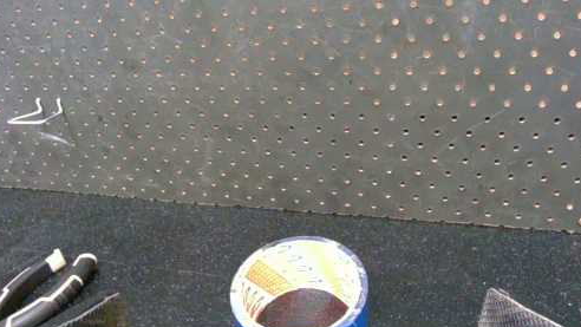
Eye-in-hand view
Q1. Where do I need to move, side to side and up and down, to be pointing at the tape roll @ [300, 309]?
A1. Left by 0.5 centimetres, down by 15.0 centimetres

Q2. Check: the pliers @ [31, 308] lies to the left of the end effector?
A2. Yes

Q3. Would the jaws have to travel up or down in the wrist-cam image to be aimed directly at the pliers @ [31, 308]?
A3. Down

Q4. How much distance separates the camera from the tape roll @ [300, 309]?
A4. 29.0 centimetres

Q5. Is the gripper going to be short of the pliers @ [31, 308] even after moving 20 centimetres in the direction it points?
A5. No

